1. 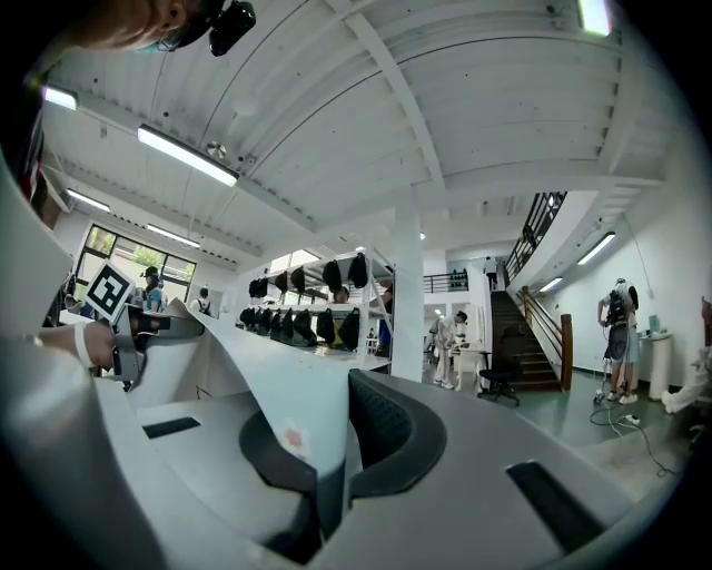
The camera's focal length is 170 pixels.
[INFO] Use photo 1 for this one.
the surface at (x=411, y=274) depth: 4.9 ft
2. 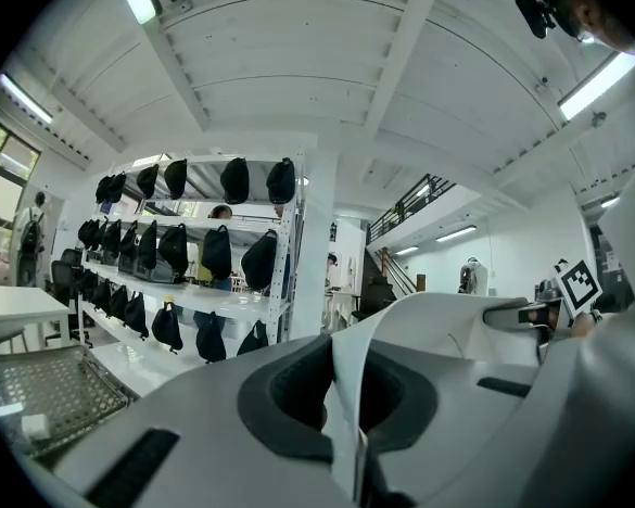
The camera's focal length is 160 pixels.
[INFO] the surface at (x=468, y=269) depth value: 7.3 ft
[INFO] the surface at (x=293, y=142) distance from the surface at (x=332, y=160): 1.8 ft
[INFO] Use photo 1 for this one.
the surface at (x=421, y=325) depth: 4.5 ft
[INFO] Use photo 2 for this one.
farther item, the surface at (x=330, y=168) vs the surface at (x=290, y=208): the surface at (x=330, y=168)
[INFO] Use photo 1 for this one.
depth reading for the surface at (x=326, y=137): 4.0 ft
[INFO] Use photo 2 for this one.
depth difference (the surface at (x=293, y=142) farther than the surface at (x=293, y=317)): 1.4 ft
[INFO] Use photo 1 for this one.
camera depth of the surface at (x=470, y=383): 8.8 ft
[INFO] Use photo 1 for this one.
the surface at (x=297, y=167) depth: 5.1 ft
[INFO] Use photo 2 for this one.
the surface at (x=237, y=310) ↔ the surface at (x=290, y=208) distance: 1.8 ft
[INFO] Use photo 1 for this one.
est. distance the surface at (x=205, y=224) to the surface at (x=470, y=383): 20.0 ft
